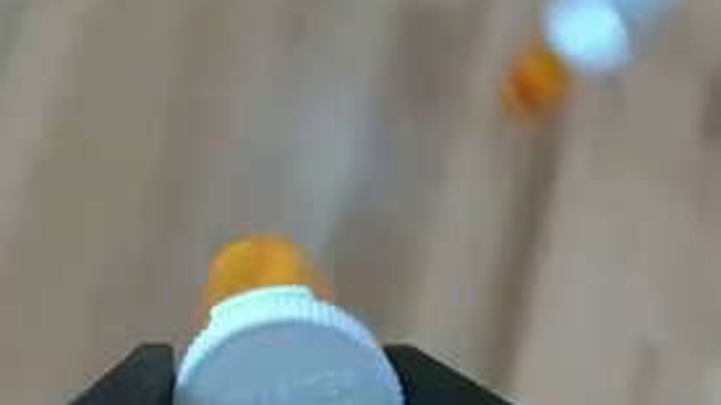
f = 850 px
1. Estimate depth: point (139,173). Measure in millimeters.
348mm.
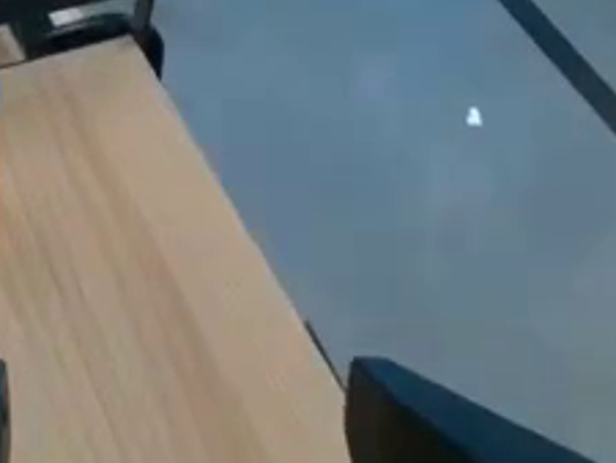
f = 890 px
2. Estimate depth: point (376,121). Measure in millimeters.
1725mm.
